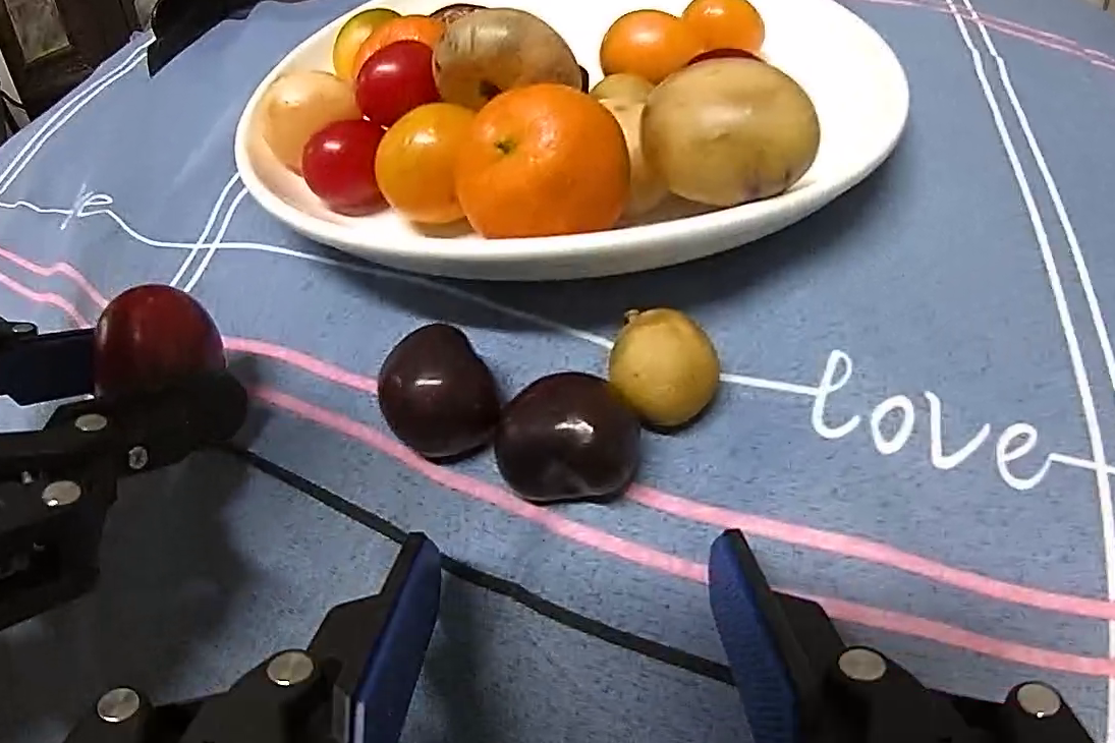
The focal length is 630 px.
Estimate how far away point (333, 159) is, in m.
0.176
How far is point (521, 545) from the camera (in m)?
0.134
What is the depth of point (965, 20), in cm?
25.3
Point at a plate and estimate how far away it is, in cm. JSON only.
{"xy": [853, 60], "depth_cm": 20.5}
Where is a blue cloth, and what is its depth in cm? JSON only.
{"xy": [1047, 294], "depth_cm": 15.3}
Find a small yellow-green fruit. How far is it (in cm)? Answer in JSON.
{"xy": [665, 367], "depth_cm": 13.6}
